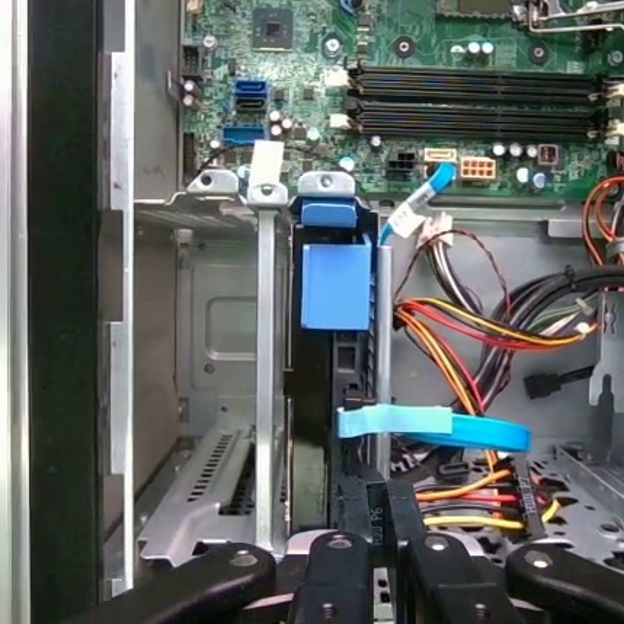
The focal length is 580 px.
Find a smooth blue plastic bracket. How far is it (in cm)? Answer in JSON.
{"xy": [425, 424], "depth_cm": 17.0}
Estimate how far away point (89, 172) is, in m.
0.156
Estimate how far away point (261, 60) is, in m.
0.309
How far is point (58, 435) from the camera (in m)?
0.158
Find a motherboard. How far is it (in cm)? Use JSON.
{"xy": [370, 48], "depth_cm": 31.2}
